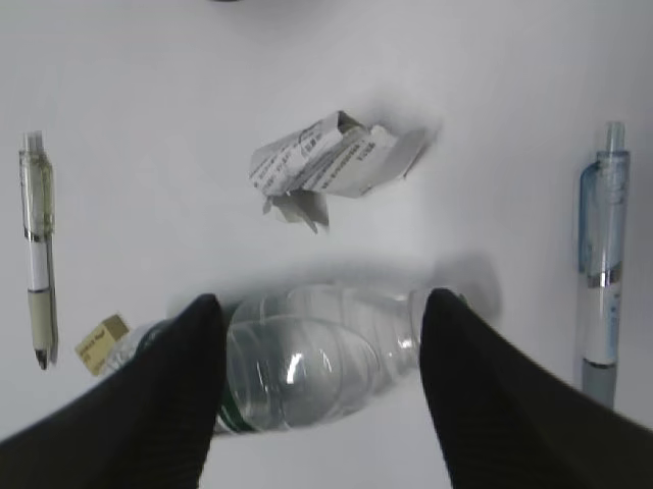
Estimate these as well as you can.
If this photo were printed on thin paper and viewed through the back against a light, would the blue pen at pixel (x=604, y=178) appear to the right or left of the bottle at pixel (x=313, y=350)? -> Left
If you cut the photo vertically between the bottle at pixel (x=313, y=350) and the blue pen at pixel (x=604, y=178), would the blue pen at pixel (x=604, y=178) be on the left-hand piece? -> No
